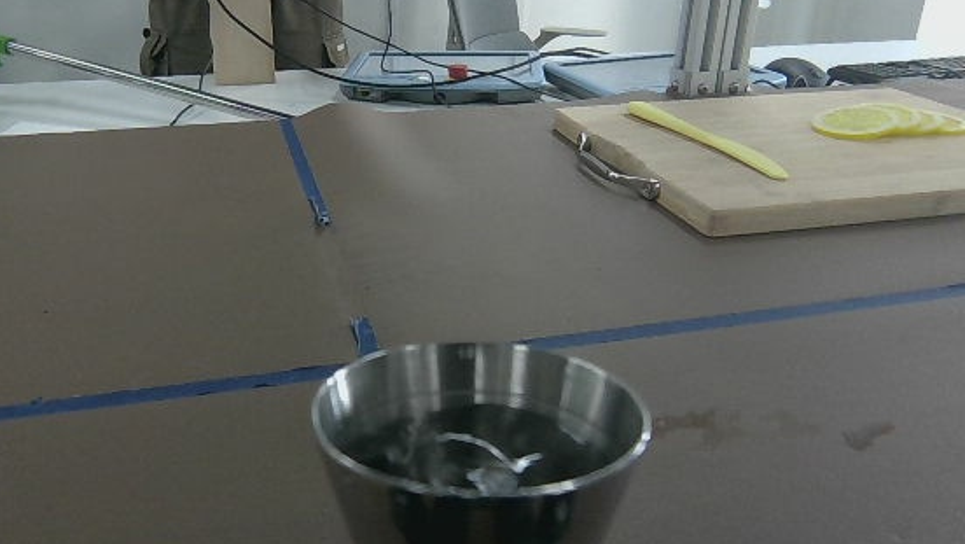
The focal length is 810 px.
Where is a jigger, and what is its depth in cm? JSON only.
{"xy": [453, 522], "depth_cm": 15.4}
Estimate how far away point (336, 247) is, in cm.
46.1
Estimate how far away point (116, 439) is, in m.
0.303
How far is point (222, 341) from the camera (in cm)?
36.6
